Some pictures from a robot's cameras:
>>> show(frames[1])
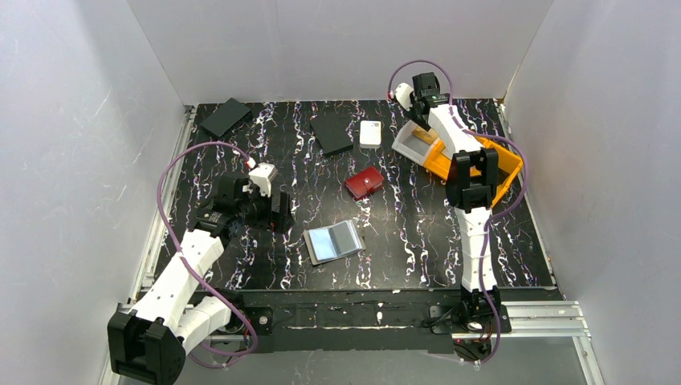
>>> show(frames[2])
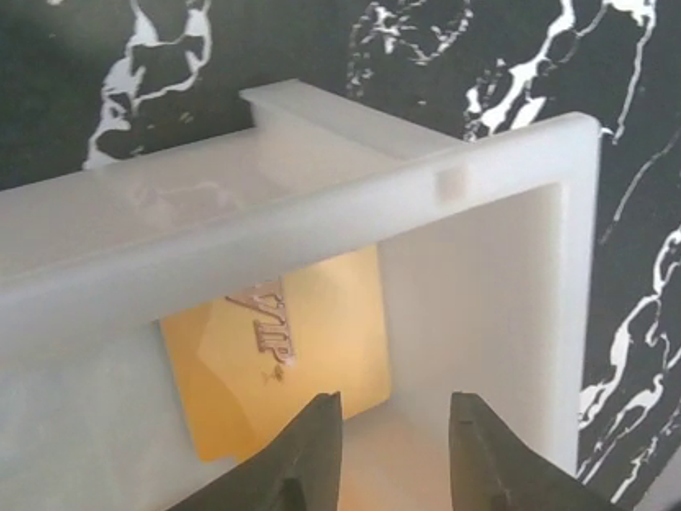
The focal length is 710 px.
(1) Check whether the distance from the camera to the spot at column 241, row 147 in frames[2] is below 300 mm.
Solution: yes
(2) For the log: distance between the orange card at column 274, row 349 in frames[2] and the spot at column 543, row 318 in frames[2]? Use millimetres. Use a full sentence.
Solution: The straight-line distance between the orange card at column 274, row 349 in frames[2] and the spot at column 543, row 318 in frames[2] is 80 mm.
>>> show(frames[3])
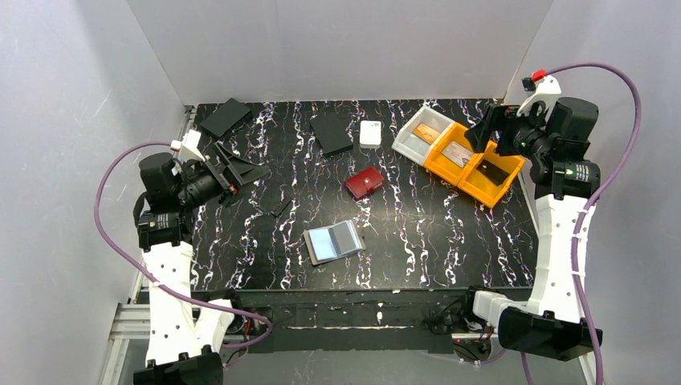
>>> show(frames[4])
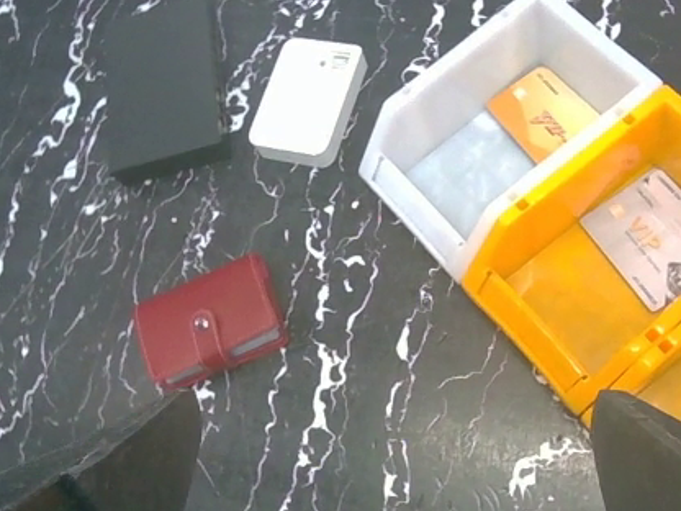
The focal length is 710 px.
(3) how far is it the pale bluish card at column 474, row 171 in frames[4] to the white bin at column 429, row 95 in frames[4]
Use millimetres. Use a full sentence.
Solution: The Euclidean distance from the pale bluish card at column 474, row 171 in frames[4] to the white bin at column 429, row 95 in frames[4] measures 72 mm.
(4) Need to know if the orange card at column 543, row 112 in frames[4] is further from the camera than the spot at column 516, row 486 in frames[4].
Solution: yes
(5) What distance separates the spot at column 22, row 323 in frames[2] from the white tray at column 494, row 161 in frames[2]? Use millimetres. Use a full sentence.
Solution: The distance from the spot at column 22, row 323 in frames[2] to the white tray at column 494, row 161 in frames[2] is 78 mm.
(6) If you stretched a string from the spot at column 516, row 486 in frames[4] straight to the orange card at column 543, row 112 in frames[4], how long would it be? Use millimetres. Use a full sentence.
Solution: The spot at column 516, row 486 in frames[4] and the orange card at column 543, row 112 in frames[4] sit about 282 mm from each other.
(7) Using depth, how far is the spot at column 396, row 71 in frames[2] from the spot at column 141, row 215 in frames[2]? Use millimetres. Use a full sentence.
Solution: distance from the spot at column 396, row 71 in frames[2] to the spot at column 141, row 215 in frames[2] is roughly 92 mm
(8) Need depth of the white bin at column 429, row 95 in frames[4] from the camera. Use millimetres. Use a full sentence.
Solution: The white bin at column 429, row 95 in frames[4] has a depth from the camera of 513 mm.
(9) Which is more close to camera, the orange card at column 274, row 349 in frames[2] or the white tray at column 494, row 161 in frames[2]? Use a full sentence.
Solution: Out of the orange card at column 274, row 349 in frames[2] and the white tray at column 494, row 161 in frames[2], closest to the camera is the white tray.
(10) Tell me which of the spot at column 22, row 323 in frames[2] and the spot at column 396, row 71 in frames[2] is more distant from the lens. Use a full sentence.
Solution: Of the spot at column 22, row 323 in frames[2] and the spot at column 396, row 71 in frames[2], the one with the larger depth is the spot at column 396, row 71 in frames[2].
